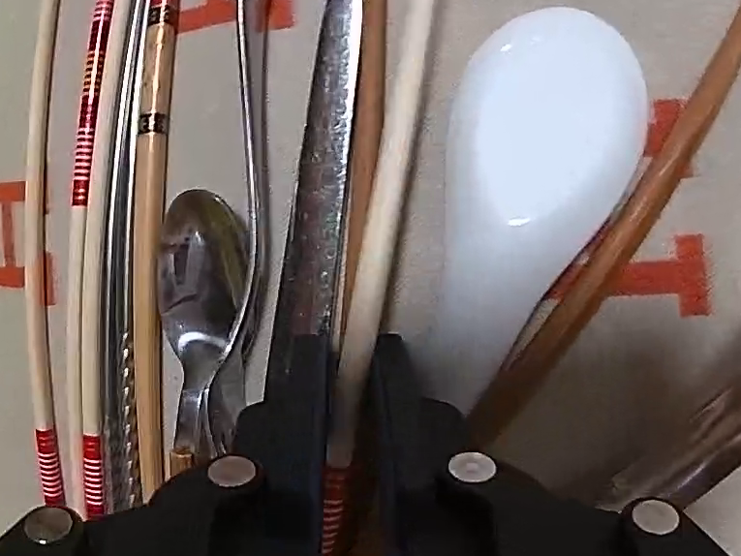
Poking the white ceramic spoon at (549, 116) so it drifts away from the small metal spoon at (200, 264): right or left side, as the camera sees it?
A: right B: left
B: left
If a finger tracing straight across the picture must touch the small metal spoon at (200, 264) before the white ceramic spoon at (549, 116), does it start from the right or left?
A: right B: left
B: left
